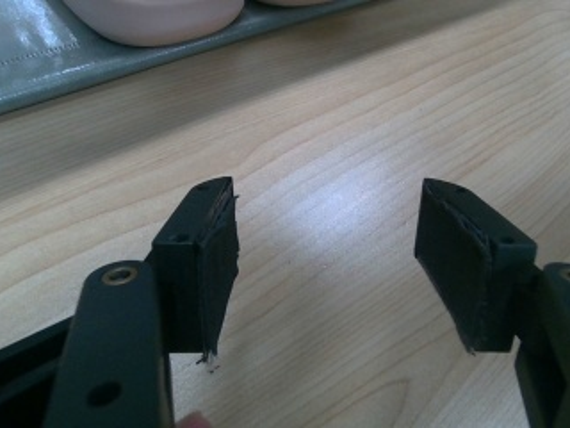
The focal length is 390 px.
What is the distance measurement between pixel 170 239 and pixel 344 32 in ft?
0.743

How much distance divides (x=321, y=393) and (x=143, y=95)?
6.51 inches

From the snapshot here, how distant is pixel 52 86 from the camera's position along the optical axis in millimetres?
189

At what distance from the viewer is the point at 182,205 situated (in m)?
0.095

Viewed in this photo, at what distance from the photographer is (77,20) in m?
0.211

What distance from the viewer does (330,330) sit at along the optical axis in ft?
0.522

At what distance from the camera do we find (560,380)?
6.5cm

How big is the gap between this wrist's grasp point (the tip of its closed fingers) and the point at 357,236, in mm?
75

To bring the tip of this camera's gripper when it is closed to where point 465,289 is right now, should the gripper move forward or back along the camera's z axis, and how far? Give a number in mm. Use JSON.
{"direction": "back", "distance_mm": 24}

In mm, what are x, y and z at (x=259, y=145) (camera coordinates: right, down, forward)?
(-13, -35, 199)

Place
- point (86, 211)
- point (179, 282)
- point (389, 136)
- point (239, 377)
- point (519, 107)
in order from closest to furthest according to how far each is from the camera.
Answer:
1. point (179, 282)
2. point (239, 377)
3. point (86, 211)
4. point (389, 136)
5. point (519, 107)

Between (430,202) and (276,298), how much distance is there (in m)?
0.080

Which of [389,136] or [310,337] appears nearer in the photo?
[310,337]

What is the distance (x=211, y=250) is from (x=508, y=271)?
0.206ft

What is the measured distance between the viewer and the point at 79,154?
0.179m

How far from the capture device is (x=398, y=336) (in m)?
0.162

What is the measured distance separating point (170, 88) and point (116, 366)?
0.180m

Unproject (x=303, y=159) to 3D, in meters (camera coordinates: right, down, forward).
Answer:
(0.010, -0.028, 0.200)

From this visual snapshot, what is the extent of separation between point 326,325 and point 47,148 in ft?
0.481

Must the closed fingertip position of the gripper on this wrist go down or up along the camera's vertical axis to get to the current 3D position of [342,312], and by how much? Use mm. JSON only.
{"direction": "down", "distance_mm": 40}

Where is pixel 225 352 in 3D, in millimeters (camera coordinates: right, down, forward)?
(-23, 53, 149)

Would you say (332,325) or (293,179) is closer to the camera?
(332,325)

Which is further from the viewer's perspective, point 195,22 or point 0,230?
point 195,22

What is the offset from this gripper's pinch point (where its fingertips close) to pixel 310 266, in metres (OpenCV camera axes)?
(-0.003, 0.021, 0.060)

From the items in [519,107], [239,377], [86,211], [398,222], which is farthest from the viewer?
[519,107]

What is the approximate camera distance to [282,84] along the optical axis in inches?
8.77

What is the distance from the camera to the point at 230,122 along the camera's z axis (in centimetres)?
20.3
